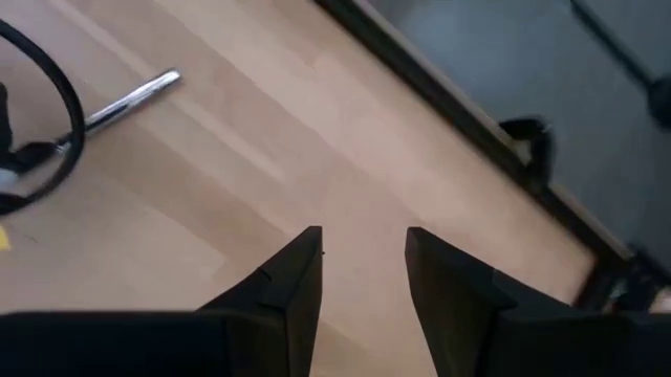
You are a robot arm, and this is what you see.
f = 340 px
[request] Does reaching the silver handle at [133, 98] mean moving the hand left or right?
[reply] left
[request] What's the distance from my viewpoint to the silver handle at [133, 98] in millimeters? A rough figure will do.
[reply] about 294 mm
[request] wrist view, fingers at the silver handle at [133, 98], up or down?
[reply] up
